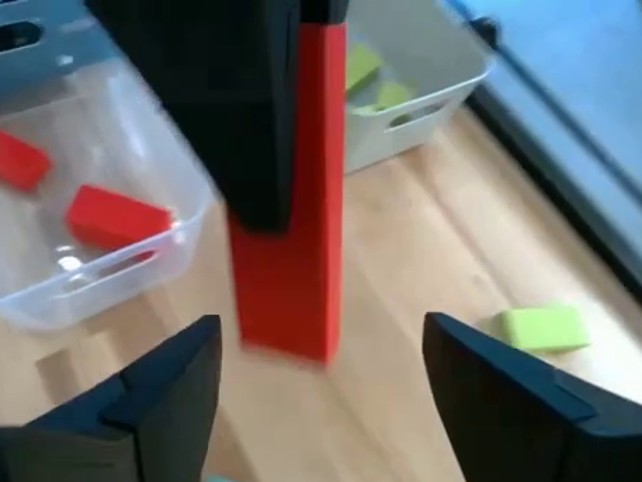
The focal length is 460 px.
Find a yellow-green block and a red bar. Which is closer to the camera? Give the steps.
Yellow-green block: at (542, 329), depth ≈ 32.2 cm
Red bar: at (285, 264), depth ≈ 14.2 cm
Compare the depths: 14.2 < 32.2
Closer: red bar
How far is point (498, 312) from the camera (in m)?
0.344
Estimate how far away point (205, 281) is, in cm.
31.6
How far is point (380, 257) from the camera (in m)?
0.348
